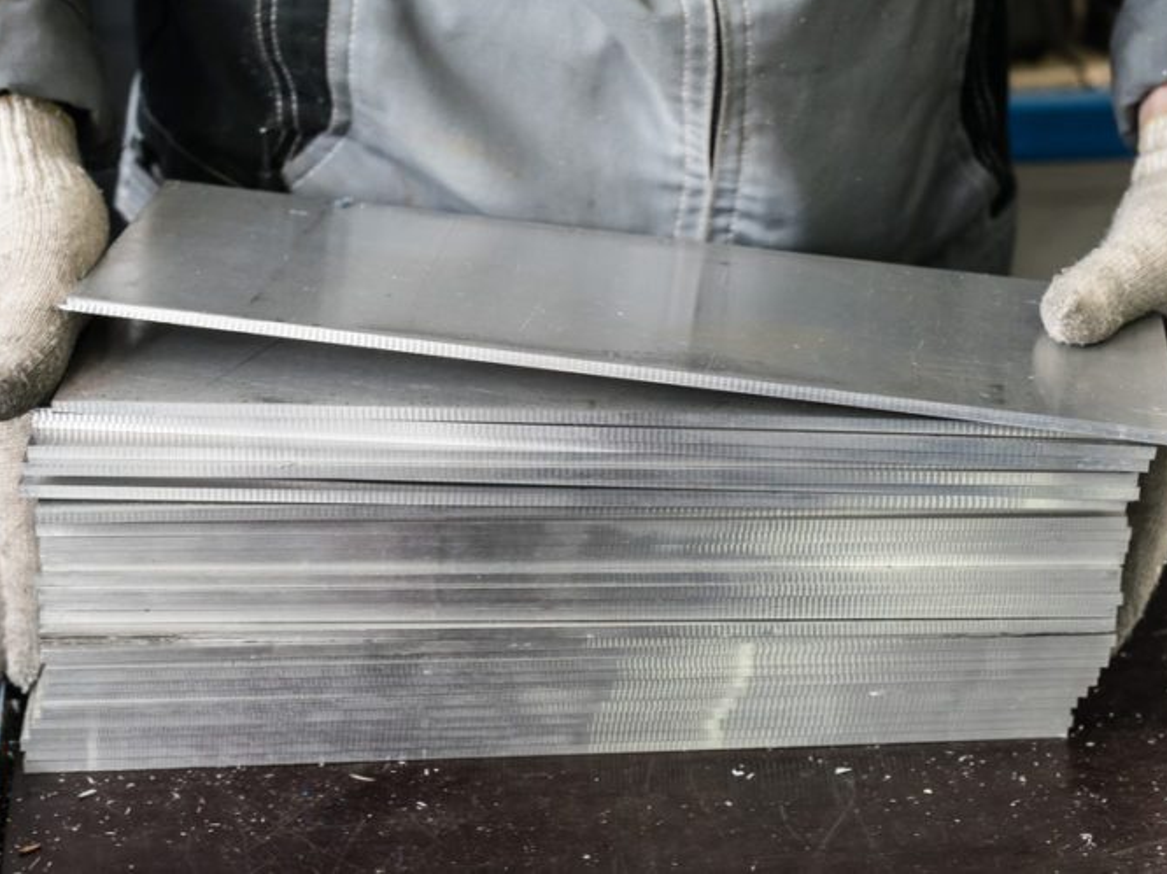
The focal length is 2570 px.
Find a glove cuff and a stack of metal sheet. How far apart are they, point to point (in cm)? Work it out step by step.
Glove cuff: at (0, 149), depth: about 100.5 cm
Stack of metal sheet: at (563, 493), depth: about 89.8 cm
Offset in the image plane: about 25.1 cm
Depth offset = 100.5 - 89.8 = 10.7 cm
Total distance = sqrt(offset in the image plane^2 + depth offset^2) = sqrt(25.1^2 + 10.7^2) = 27.3 cm
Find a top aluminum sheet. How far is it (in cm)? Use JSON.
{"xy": [631, 309], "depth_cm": 93.0}
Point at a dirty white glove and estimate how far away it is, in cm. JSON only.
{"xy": [4, 338], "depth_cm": 90.1}
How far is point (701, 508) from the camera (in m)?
0.905
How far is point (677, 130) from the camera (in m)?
1.081
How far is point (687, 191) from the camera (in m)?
1.095
